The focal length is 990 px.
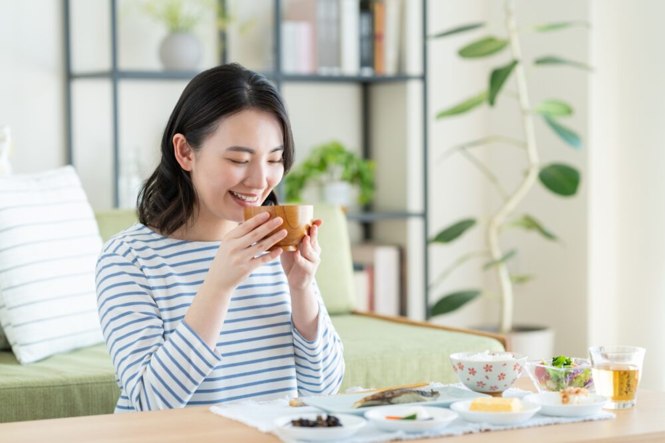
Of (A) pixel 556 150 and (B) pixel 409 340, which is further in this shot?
(A) pixel 556 150

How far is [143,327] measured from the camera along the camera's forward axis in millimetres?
1553

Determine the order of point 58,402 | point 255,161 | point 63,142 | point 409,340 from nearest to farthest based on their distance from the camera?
point 255,161
point 58,402
point 409,340
point 63,142

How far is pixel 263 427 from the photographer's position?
1.24 m

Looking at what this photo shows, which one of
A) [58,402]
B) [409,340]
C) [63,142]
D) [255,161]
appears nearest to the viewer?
[255,161]

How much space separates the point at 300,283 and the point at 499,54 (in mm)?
2902

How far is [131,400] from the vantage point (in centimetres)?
154

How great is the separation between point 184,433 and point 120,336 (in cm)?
35

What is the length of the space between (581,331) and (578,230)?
1.31ft

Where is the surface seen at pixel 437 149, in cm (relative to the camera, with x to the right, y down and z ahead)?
(45, -31, 427)

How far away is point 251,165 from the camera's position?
5.30ft

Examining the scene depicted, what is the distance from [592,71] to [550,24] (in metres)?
0.23

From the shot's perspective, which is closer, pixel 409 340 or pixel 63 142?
pixel 409 340

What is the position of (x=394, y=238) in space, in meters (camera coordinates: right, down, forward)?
(0.25, 0.07, 4.09)

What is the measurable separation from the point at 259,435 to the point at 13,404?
1.15m

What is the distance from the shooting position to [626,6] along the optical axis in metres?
3.81

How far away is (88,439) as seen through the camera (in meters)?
1.21

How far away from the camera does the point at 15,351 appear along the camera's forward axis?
242 centimetres

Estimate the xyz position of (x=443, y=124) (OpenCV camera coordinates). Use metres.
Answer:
(0.48, -0.42, 4.28)

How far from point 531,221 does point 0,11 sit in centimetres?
203

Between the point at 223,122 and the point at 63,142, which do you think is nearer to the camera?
the point at 223,122

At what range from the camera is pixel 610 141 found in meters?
3.87

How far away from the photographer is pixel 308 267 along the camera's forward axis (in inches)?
62.1
